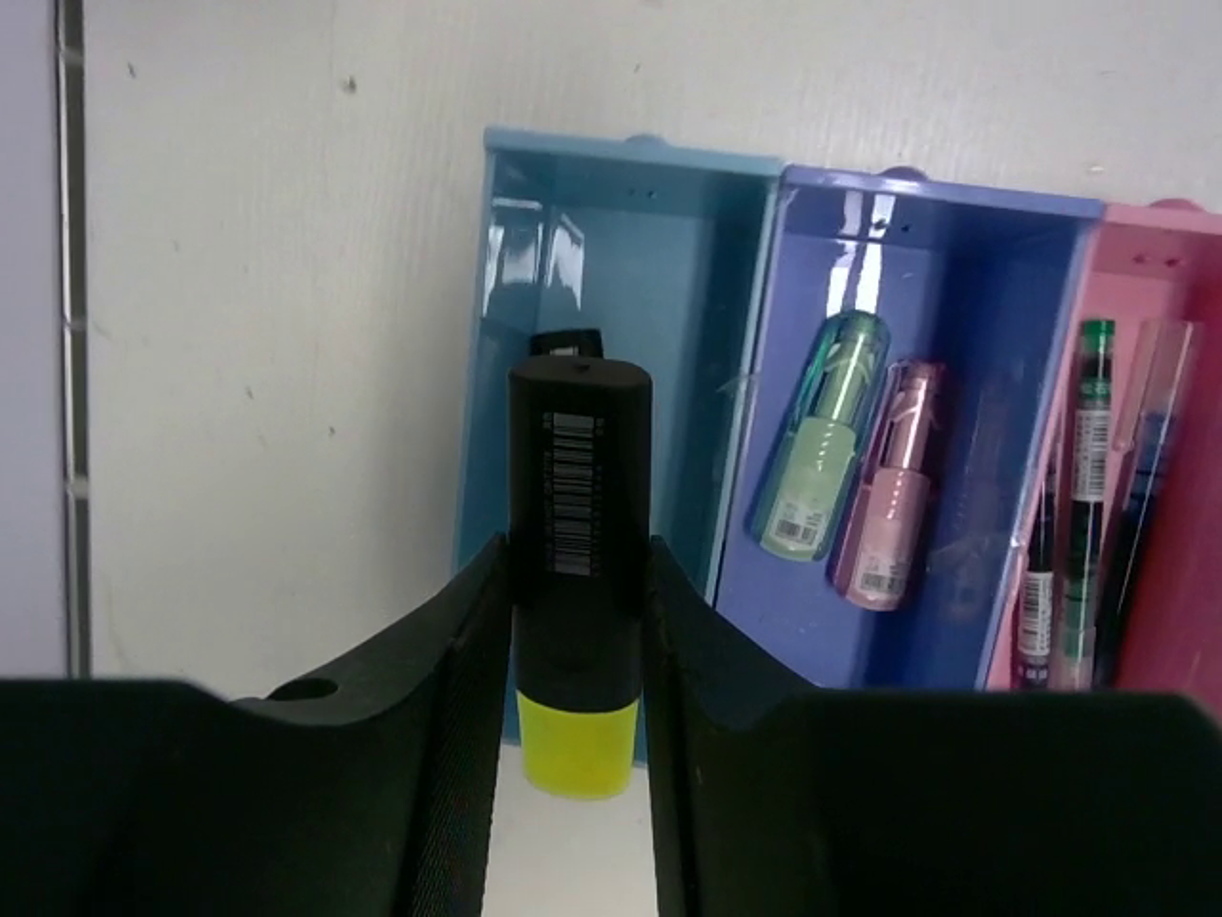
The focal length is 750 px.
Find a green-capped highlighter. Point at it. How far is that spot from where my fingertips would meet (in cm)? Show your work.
Where the fingertips would meet: at (579, 553), depth: about 14.9 cm
Green-capped highlighter: at (799, 501), depth: about 24.9 cm
Ahead = object depth - fingertip depth = 24.9 - 14.9 = 10.0 cm
Right of the fingertips: about 6.9 cm
Down from the fingertips: about -0.6 cm
Total distance = sqrt(ahead^2 + right^2 + down^2) = sqrt(10.0^2 + 6.9^2 + (-0.6)^2) = 12.2 cm
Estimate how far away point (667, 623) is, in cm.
9.9
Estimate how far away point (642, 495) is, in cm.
13.2
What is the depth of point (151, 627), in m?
0.30
